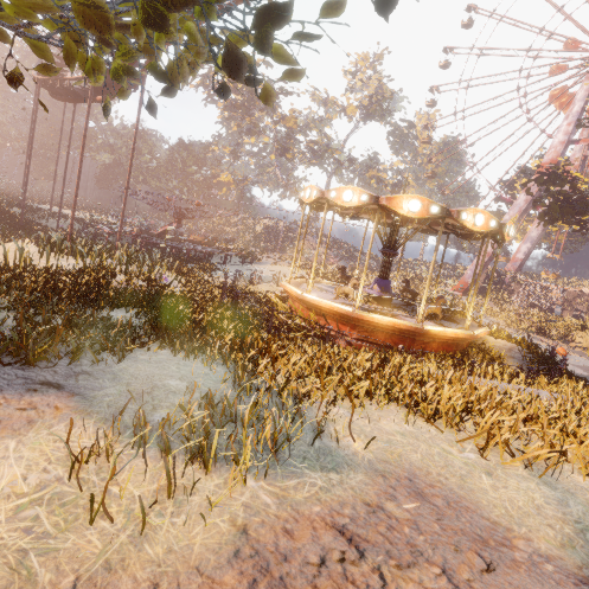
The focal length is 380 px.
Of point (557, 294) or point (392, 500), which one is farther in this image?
point (557, 294)

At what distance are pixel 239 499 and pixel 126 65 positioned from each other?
10.5ft

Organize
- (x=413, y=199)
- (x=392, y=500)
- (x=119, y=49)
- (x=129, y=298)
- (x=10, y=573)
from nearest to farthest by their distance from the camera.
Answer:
(x=119, y=49) < (x=10, y=573) < (x=392, y=500) < (x=129, y=298) < (x=413, y=199)

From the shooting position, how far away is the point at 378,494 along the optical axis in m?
3.58

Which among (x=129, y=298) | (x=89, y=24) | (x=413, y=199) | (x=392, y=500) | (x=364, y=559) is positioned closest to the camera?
(x=89, y=24)

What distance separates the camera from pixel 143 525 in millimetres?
2531

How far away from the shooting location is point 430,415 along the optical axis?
18.4ft

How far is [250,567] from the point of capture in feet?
8.40

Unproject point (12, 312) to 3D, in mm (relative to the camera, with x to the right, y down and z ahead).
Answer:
(-4630, 275, 6059)

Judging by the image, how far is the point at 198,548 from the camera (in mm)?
2601

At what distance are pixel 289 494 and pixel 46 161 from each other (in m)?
93.4

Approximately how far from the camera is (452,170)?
79.1 m

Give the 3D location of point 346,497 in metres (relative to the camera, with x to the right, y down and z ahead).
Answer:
(0.44, 1.73, 3.44)

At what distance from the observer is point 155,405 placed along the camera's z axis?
13.7 feet

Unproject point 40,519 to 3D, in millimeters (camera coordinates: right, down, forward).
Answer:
(-1650, 1449, 2513)

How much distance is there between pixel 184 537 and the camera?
8.70ft

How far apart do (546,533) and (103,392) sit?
4456mm

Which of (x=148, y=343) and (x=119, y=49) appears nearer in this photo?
(x=119, y=49)

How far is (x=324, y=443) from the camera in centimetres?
420

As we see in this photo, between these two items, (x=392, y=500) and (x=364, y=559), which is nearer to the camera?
(x=364, y=559)

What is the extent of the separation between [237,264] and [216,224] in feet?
131

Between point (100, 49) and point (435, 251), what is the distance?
10829mm

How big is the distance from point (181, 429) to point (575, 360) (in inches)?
961
